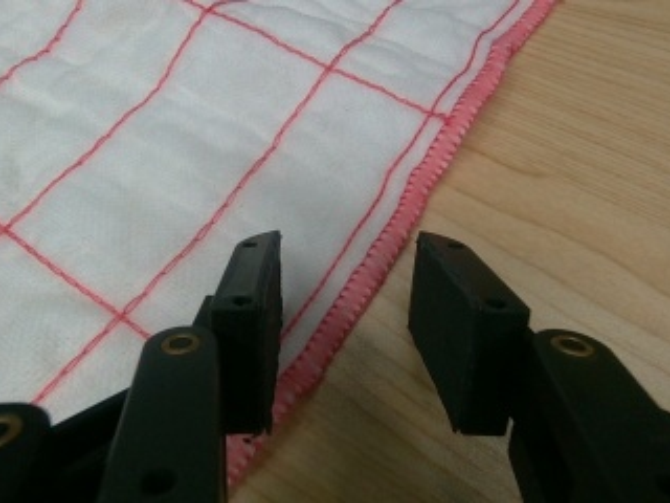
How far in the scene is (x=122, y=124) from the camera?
0.461 ft

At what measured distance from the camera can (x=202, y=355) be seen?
6.5 cm

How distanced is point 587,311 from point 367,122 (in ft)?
0.26

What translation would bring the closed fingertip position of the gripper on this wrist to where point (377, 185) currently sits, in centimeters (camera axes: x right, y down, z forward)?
(1.1, -2.7, 1.8)

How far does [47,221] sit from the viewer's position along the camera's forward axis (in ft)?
0.41

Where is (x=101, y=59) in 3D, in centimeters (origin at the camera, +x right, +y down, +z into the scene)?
(-8.3, -6.8, 15.4)

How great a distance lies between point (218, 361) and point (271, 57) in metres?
0.12

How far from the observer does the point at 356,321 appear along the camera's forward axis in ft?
0.37

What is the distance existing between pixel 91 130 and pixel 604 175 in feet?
0.51

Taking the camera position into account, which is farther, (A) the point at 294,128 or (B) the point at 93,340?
(A) the point at 294,128

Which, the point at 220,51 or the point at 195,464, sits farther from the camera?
the point at 220,51

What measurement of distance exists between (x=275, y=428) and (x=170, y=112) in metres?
0.10

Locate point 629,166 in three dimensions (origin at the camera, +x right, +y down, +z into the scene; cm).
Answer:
(8.3, -2.4, 13.5)

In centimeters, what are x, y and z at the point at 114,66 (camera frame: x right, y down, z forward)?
(-7.7, -6.5, 15.3)

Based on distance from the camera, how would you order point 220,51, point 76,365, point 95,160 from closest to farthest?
point 76,365
point 95,160
point 220,51

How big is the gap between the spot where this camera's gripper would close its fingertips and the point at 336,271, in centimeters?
0.6

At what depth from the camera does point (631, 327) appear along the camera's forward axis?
11.3cm

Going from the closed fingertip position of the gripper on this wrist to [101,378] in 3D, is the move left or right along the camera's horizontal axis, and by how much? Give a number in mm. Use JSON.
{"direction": "left", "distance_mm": 56}

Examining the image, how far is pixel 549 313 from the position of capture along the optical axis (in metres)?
0.11

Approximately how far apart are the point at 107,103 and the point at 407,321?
0.12 meters

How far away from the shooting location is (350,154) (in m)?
0.14

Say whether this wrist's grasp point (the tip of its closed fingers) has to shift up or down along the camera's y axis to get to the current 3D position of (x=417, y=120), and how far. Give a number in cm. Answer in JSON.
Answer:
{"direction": "up", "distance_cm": 4.9}

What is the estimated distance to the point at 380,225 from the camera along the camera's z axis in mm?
124

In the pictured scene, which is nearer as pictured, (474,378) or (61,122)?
(474,378)

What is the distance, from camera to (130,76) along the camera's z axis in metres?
0.15

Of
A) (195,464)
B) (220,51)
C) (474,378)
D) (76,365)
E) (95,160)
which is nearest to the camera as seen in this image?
(195,464)

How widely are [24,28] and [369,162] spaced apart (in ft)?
0.47
